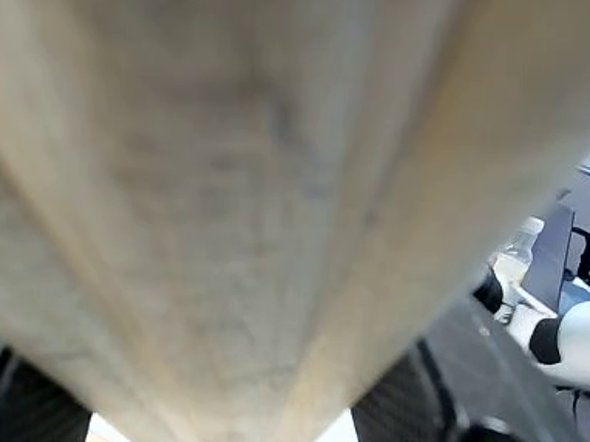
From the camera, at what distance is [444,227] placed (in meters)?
0.050

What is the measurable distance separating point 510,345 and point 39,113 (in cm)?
6.1

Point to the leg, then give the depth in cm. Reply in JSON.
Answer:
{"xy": [189, 102], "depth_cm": 3.6}

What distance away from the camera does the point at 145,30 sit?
0.106 feet

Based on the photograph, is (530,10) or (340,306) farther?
(340,306)

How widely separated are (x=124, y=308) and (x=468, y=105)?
0.042 m

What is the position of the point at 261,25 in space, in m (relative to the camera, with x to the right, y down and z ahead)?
(-0.002, -0.014, 0.034)

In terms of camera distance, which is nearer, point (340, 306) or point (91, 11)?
point (91, 11)

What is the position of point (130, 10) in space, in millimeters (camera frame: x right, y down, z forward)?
(-12, -15, 31)

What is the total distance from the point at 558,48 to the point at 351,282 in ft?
0.096

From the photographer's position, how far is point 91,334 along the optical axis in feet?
0.188

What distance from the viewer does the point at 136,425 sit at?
0.255 feet

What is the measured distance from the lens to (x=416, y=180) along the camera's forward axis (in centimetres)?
4.6

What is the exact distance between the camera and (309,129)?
1.56 inches

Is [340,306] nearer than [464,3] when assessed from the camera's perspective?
No

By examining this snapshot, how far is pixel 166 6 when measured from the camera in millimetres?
32

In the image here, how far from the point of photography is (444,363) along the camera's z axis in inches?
2.38
